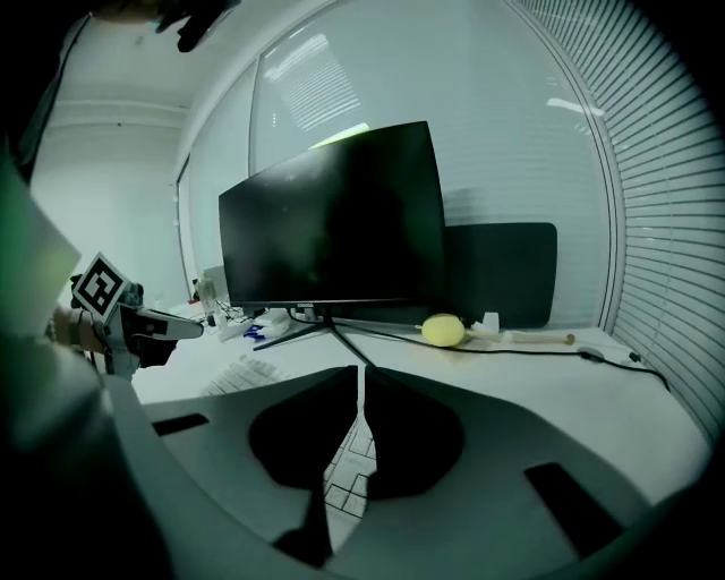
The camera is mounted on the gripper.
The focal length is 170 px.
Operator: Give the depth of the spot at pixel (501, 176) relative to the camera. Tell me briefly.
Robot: Looks like 32.2 centimeters.
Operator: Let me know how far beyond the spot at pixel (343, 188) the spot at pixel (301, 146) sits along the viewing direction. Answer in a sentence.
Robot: It's 18.2 centimeters deeper.
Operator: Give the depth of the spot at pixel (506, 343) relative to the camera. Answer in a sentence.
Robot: Its depth is about 31.9 centimeters.
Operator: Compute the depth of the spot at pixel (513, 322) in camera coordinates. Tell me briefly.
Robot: 34.9 centimeters, roughly.
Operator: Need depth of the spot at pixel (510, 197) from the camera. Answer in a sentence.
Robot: I'd estimate 32.8 centimeters.
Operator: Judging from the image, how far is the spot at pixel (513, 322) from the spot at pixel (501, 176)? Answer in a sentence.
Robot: The distance is about 37.6 centimeters.
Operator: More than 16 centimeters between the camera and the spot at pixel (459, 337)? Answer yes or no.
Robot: Yes.
